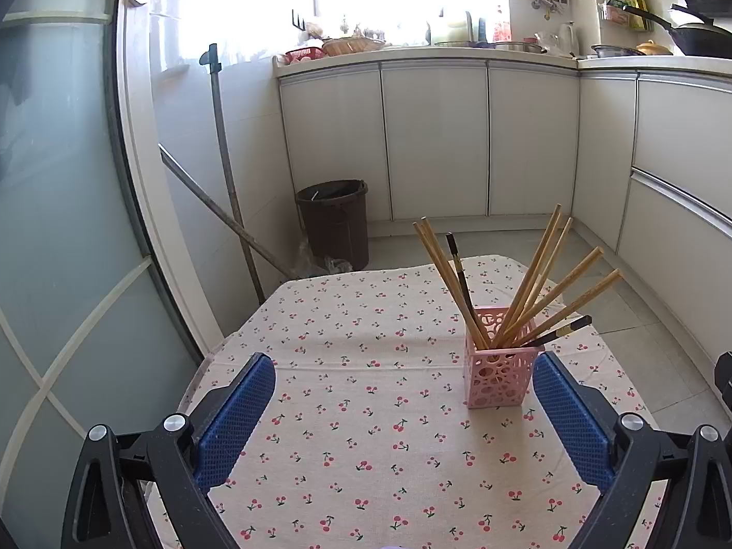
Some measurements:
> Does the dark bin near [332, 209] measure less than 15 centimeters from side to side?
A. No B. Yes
A.
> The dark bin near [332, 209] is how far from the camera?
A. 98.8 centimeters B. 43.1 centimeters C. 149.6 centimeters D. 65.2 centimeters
A.
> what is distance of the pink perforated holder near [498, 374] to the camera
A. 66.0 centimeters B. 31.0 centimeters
B.
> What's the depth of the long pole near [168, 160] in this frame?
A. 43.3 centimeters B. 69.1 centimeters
A.
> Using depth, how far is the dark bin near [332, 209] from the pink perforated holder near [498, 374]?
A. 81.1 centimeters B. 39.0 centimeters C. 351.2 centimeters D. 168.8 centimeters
A.
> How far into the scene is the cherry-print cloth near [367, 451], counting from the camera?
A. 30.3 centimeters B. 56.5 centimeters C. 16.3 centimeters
A.
